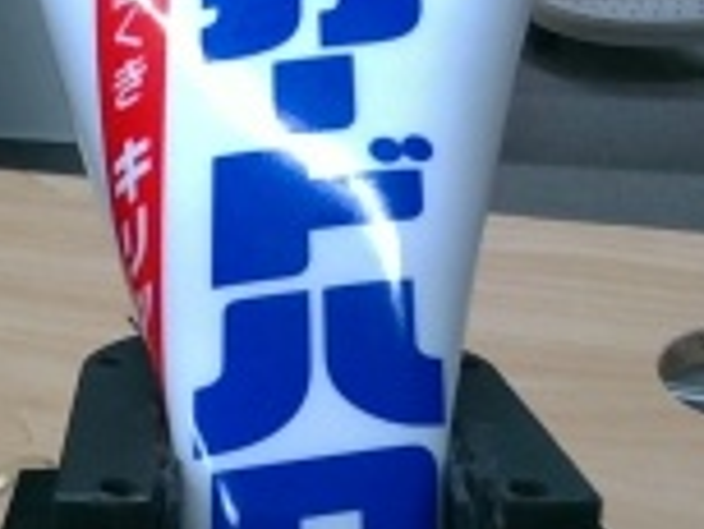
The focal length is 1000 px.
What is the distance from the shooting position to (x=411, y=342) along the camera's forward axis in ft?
0.275

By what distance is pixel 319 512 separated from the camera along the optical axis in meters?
0.081

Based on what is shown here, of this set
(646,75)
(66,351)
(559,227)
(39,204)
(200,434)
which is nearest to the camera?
(200,434)

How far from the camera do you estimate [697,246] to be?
43.1cm

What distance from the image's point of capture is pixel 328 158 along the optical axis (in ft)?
0.272

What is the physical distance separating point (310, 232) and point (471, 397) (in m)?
0.023

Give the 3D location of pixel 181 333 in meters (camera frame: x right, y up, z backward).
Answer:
(-0.014, -0.006, -0.082)

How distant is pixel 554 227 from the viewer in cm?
45.4

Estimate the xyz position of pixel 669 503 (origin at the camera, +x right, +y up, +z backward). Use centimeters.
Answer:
(9.6, -7.4, -32.2)

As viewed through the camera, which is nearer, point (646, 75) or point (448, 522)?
point (448, 522)

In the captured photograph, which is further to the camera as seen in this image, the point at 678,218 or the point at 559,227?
the point at 678,218

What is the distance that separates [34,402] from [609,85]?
5.383ft

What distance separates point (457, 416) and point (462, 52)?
1.21 inches

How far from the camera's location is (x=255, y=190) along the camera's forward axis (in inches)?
3.24

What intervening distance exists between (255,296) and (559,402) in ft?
0.973

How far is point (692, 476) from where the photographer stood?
33.1 cm

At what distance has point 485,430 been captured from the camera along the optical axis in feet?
0.285
